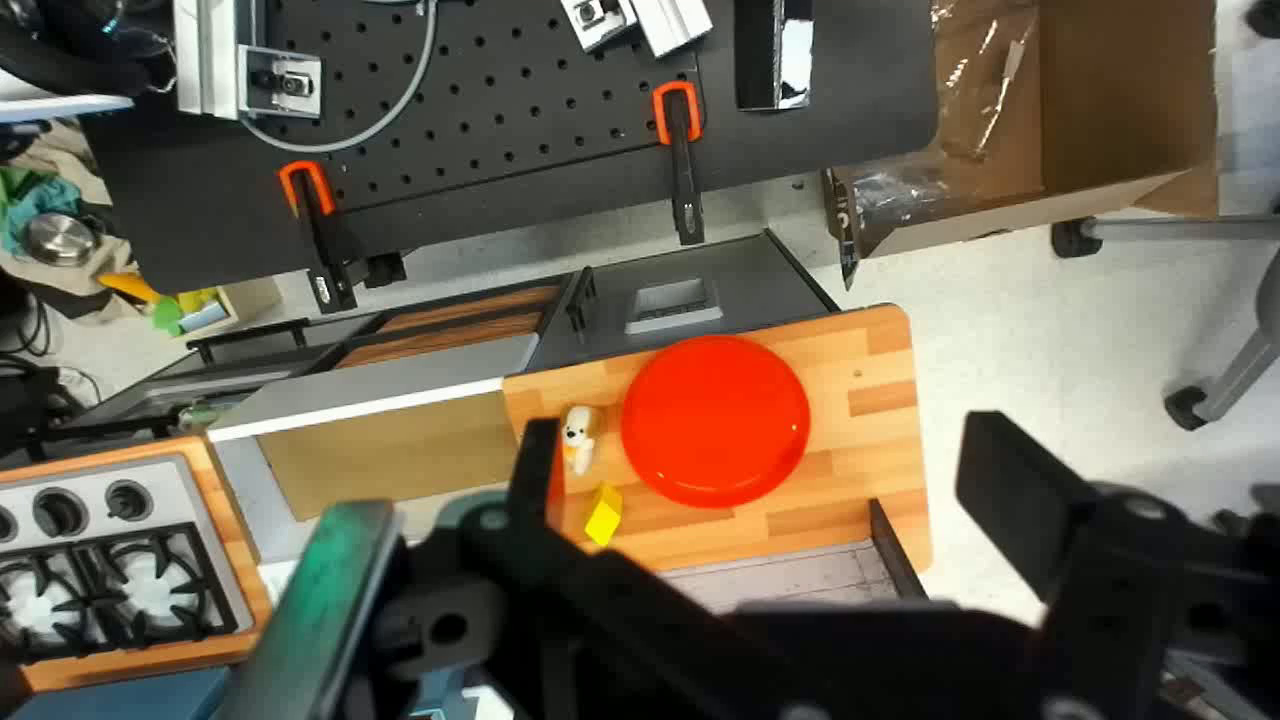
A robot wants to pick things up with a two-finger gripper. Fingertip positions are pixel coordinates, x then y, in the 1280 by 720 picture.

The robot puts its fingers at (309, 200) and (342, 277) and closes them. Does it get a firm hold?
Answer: No

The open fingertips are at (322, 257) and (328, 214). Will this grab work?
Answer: No

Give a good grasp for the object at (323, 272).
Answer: [[300, 278], [351, 209]]

